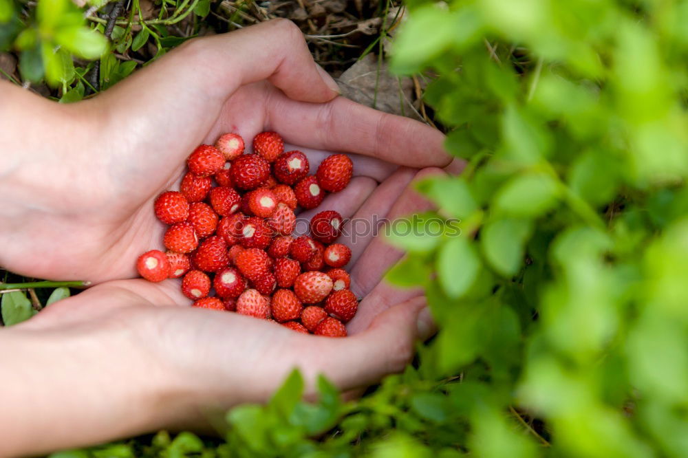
### Let me know the depth of the point at 186,326. Measure in inches. Format: JSON
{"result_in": 17.8}

### How big is the depth gap between the point at 110,142 and the point at 684,247, in inches? Format: JSON
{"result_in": 7.3}

### closer one? the point at 79,230 / the green leaf at 457,266
Format: JSON
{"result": "green leaf at 457,266"}

